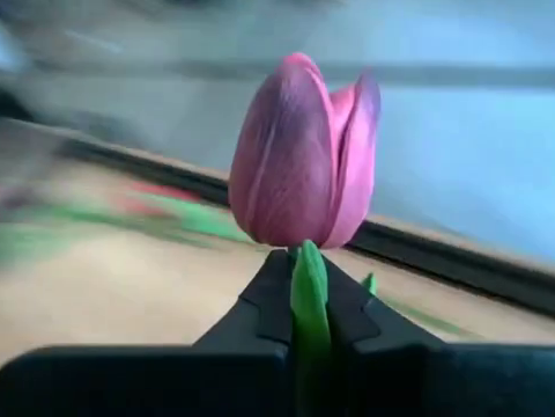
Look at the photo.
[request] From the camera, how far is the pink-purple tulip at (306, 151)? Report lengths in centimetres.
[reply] 9.6 centimetres
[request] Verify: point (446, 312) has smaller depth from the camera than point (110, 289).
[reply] Yes
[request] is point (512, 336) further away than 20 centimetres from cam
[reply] Yes
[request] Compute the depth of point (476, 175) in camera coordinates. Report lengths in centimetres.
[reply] 128.5 centimetres
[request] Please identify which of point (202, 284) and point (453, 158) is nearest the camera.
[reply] Point (202, 284)
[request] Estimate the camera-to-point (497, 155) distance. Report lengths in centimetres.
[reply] 130.2 centimetres
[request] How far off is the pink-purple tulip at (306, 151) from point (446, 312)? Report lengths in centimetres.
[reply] 21.2 centimetres
